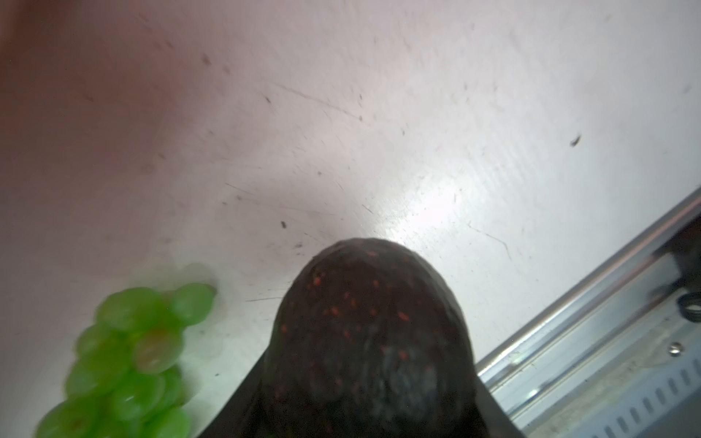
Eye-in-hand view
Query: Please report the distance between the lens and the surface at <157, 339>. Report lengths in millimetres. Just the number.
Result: 105
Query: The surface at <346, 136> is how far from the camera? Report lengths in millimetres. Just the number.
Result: 125
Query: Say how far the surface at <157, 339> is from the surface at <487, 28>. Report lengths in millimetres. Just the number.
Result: 206
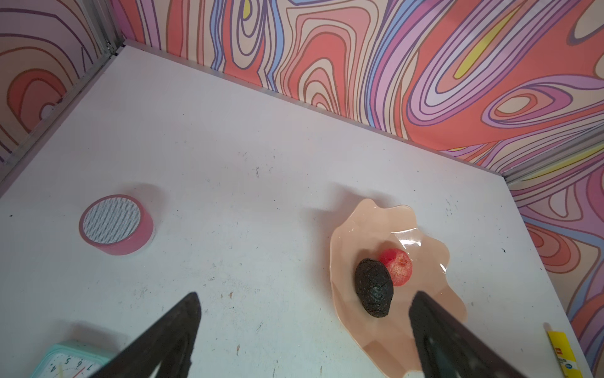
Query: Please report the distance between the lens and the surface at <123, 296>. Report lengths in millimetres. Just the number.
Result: 268
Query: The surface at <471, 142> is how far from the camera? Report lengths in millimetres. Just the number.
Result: 653
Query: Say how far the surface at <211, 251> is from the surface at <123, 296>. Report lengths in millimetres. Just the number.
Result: 111
